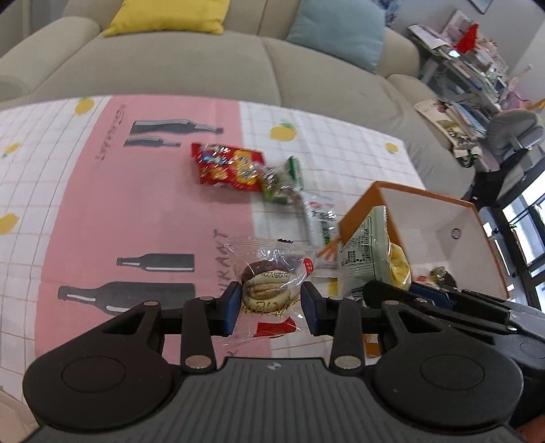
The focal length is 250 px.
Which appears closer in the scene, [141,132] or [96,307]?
[96,307]

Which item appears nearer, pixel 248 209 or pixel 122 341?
pixel 122 341

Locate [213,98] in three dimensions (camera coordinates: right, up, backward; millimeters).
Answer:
(-132, 281, -495)

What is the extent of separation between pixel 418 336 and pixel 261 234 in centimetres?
29.3

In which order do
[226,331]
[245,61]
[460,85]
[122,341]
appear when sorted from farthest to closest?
[460,85]
[245,61]
[226,331]
[122,341]

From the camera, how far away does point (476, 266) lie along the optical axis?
0.386 meters

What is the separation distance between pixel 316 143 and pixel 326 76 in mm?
418

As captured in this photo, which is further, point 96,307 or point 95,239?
point 95,239

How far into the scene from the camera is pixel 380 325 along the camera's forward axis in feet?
0.287

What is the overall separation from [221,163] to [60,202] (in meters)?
0.255

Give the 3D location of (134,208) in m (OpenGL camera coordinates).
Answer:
(-0.189, 0.026, -0.308)

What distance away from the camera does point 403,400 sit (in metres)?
0.042

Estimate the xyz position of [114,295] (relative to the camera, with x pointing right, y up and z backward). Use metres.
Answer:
(-0.182, -0.078, -0.243)

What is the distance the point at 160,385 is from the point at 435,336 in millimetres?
80

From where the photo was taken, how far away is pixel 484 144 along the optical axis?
3.061 ft

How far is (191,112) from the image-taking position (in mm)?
447

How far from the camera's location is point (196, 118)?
1.448 feet

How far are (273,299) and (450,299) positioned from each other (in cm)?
13.2

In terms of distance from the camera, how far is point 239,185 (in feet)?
1.176

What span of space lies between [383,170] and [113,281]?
564 mm

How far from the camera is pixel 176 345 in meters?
0.240

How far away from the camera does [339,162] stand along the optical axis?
19.52 inches

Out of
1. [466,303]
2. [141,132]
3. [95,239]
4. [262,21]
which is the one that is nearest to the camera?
[466,303]
